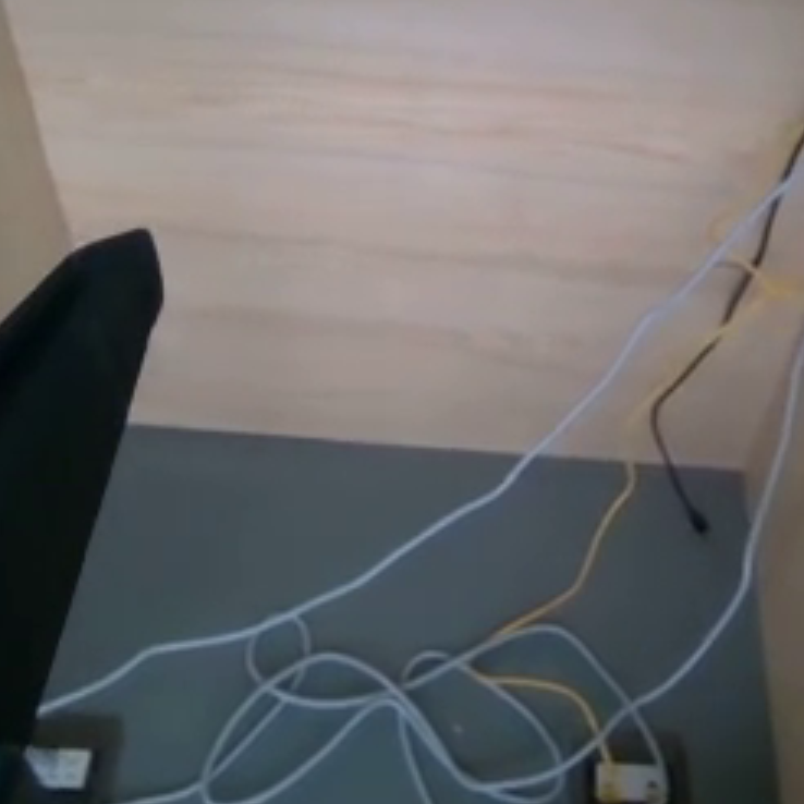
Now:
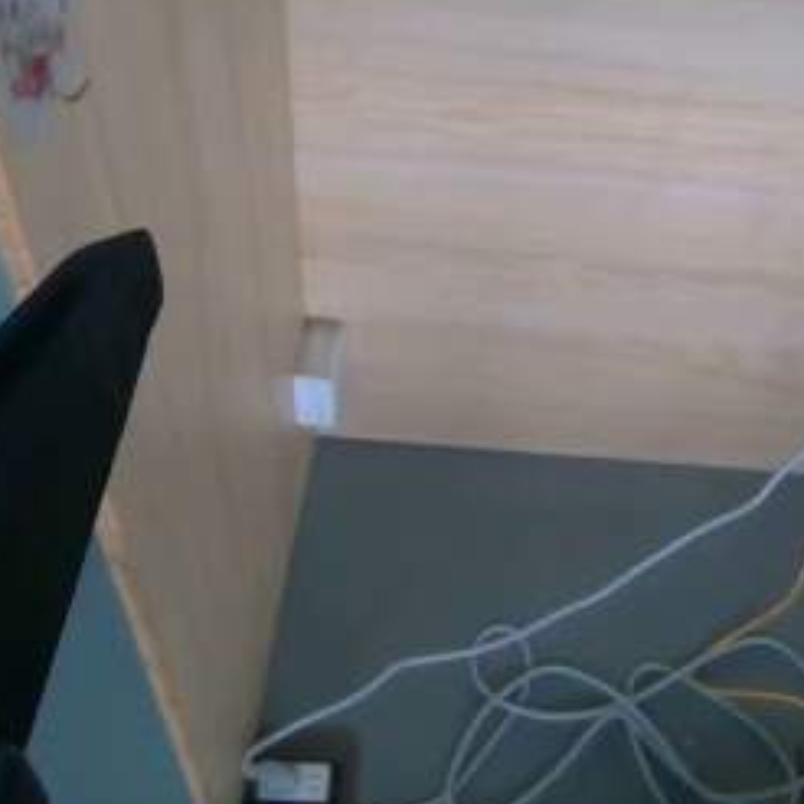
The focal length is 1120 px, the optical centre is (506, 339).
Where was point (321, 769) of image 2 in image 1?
[81, 756]
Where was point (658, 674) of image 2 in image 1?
[436, 662]
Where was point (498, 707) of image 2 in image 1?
[267, 694]
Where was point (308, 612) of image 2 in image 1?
[93, 596]
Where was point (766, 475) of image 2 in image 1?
[577, 464]
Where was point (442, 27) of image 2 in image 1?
[157, 10]
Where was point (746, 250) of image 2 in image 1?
[509, 234]
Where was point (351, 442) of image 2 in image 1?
[161, 429]
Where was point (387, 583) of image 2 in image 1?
[176, 568]
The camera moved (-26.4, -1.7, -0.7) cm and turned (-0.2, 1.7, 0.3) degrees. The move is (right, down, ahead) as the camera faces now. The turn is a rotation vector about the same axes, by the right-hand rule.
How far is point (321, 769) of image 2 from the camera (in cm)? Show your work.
In image 1: (81, 756)
Lens distortion: small
Corrected for the turn = (81, 756) rotated by (0.2, -1.7, -0.3) degrees = (45, 759)
Parallax in x = 45 - 321 = -276 px
Pixels from centre = 45 - 506 = -461 px
Depth = (focal length * move right - pixels from centre * move ahead) / parallax = (1120 * (-26.4) - (-461) * (-0.7)) / (-276) = (-29568 - 322.7) / (-276) = -29890.7 / (-276) = 108.3 cm
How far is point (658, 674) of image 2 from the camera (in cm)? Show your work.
In image 1: (436, 662)
Lens distortion: small
Corrected for the turn = (436, 662) rotated by (0.2, -1.7, -0.3) degrees = (404, 659)
Parallax in x = 404 - 658 = -254 px
Pixels from centre = 404 - 506 = -102 px
Depth = (focal length * move right - pixels from centre * move ahead) / parallax = (1120 * (-26.4) - (-102) * (-0.7)) / (-254) = (-29568 - 71.4) / (-254) = -29639.4 / (-254) = 116.7 cm
